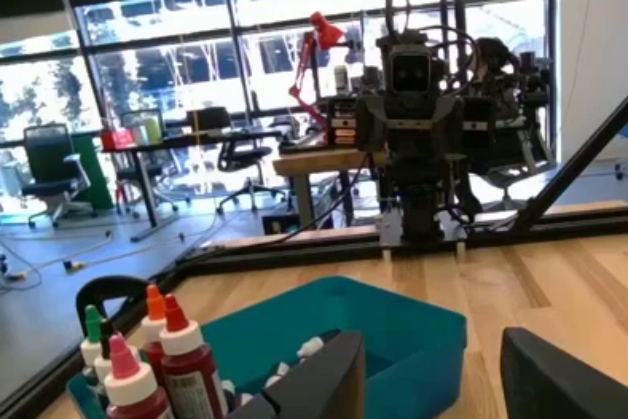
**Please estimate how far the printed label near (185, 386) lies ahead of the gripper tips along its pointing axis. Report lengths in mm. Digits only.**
210

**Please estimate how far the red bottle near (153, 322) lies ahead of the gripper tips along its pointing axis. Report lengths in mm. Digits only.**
244

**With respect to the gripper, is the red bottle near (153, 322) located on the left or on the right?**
left

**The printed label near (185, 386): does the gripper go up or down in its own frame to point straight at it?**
down

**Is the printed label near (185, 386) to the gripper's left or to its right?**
left

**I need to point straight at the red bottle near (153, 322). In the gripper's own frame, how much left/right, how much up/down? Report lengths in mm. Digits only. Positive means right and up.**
(-184, -114)

